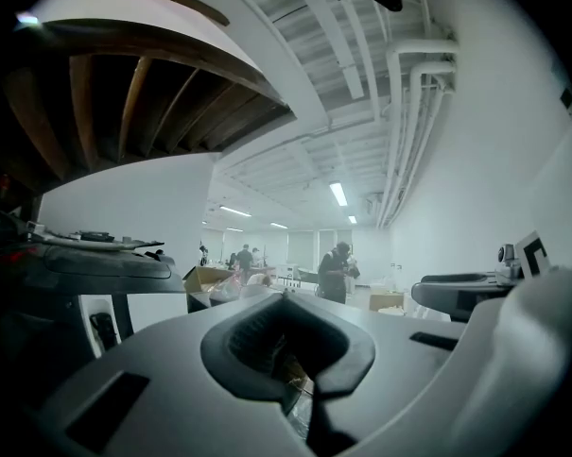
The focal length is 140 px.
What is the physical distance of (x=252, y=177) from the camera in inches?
113.75

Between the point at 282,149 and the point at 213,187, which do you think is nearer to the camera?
the point at 282,149

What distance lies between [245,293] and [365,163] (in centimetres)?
261.6

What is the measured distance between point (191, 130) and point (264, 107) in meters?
0.806

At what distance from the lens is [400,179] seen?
1.878 meters

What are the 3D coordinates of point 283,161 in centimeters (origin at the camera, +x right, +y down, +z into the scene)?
(-4.5, -116.1, 233.8)

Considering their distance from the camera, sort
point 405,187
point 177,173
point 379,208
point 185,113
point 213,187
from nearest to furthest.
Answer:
point 185,113 → point 177,173 → point 405,187 → point 213,187 → point 379,208

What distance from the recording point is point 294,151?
1.763 metres

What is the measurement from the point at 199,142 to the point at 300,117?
3.811ft

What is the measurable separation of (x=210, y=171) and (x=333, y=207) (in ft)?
12.284

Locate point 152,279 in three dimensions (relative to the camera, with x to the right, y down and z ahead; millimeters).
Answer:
(-406, 160, 329)

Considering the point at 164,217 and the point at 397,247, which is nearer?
the point at 164,217

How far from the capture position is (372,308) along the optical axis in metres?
2.479

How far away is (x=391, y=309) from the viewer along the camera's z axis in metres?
2.191

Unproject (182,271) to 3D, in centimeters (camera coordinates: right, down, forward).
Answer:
(-134.6, 57.3, 157.7)

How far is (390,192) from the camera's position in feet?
8.457

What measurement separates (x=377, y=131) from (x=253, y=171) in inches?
86.95

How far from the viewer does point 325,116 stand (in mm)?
1158

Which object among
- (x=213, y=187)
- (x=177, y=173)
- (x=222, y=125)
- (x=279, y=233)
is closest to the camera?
(x=222, y=125)

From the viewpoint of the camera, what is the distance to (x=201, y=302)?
26.04 inches

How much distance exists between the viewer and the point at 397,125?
966 millimetres

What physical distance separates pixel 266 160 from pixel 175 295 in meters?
2.373

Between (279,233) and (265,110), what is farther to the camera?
(279,233)
